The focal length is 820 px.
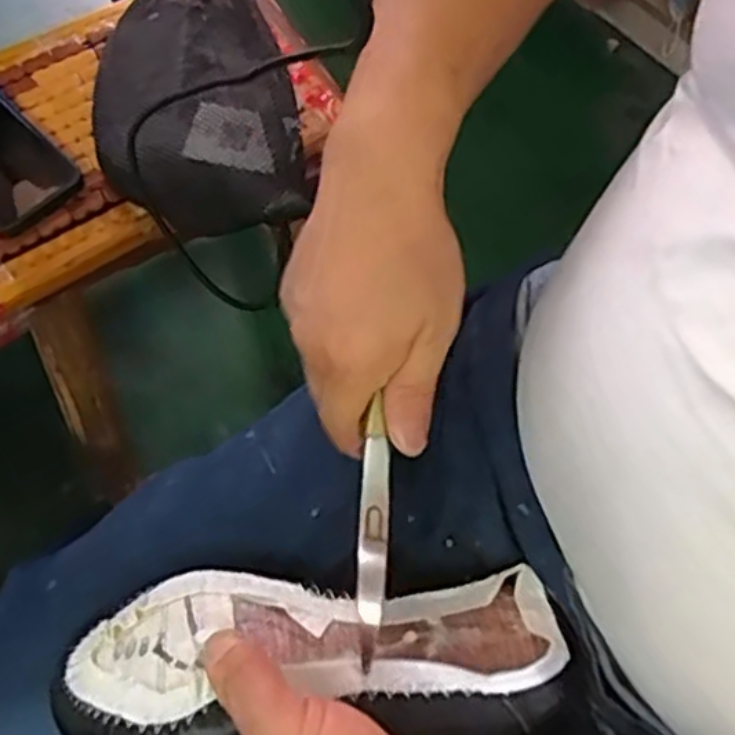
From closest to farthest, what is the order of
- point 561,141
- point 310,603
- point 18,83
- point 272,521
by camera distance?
point 310,603 < point 272,521 < point 18,83 < point 561,141

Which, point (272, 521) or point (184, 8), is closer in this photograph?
point (272, 521)

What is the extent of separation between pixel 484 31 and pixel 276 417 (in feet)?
0.751

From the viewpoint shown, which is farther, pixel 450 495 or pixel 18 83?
pixel 18 83

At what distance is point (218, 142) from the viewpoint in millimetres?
573

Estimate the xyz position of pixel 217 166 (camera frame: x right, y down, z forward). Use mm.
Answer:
(-108, -145, 570)

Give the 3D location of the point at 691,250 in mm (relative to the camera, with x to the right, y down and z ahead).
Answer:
(110, -42, 295)

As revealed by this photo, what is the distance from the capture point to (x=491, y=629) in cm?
39.3

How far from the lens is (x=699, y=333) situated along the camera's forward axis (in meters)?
0.287

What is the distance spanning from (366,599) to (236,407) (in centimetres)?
67.2

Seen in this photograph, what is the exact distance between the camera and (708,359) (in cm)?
28.4

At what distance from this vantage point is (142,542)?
435 mm

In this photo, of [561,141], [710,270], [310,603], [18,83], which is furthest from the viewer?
[561,141]

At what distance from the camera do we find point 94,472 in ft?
3.089

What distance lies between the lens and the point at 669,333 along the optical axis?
0.973 feet

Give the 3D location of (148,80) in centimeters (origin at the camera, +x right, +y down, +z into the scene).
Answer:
(-16.9, -22.0, 59.8)

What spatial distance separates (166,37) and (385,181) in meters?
0.357

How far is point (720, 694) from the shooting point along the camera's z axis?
33.8cm

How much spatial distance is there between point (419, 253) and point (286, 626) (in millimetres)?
174

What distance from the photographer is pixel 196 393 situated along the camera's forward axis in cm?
99.1

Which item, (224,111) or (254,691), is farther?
(224,111)

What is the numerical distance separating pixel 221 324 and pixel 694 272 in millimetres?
771

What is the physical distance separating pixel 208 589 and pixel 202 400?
0.611 m
